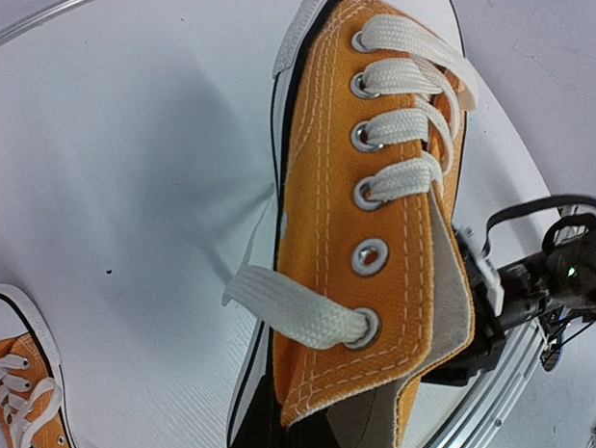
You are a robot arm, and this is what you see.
1. Which of the surface at (9, 176) or the surface at (506, 102) is the shorter distance from the camera?
[a] the surface at (506, 102)
[b] the surface at (9, 176)
b
2. Check if the surface at (159, 315) is closer to camera than the surface at (386, 55).
[a] No
[b] Yes
a
3. Depth comparison between the surface at (256, 400) and the surface at (228, 377): which is farther?
[a] the surface at (256, 400)
[b] the surface at (228, 377)
b
4. please estimate depth for the surface at (138, 166)
[a] 28.2 centimetres
[b] 13.9 centimetres
a
5. Please estimate how far the surface at (256, 400) lies from the surface at (228, 377).
[a] 33.8 centimetres
[b] 22.1 centimetres
b
